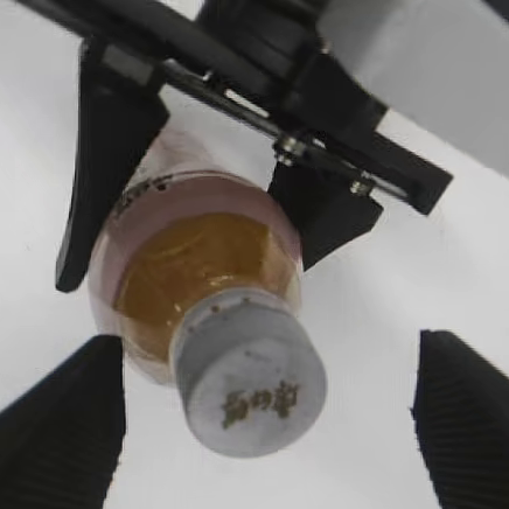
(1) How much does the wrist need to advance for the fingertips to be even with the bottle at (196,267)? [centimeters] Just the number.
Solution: 1.9
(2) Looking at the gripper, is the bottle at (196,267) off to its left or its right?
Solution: left
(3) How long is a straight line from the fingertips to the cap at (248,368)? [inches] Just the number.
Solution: 0.7
